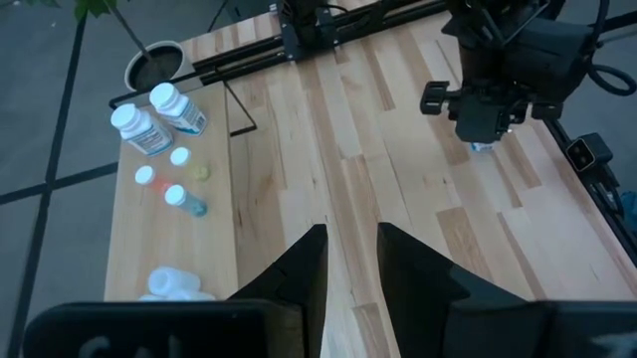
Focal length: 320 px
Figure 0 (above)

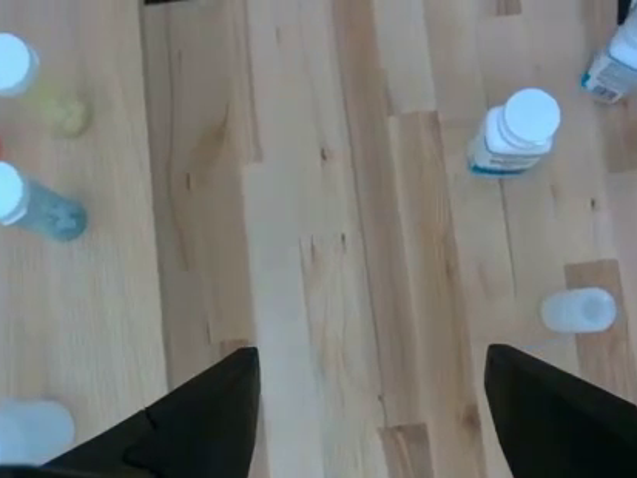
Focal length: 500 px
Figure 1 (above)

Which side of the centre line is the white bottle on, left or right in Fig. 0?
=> left
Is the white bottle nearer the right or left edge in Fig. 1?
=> right
